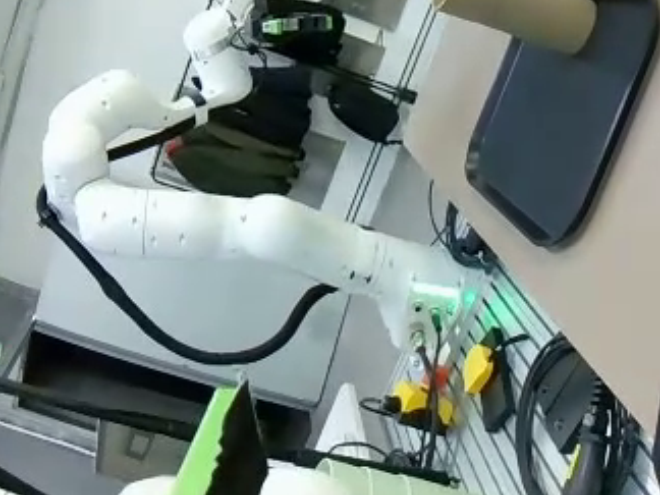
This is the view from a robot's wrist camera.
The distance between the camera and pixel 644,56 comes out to 57.9 centimeters.
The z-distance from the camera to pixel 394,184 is 460.9 centimeters.
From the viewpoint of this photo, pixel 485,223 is 84.9 centimeters away.
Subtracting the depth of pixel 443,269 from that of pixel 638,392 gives -70.7 centimeters.
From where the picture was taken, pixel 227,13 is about 129.8 centimeters away.
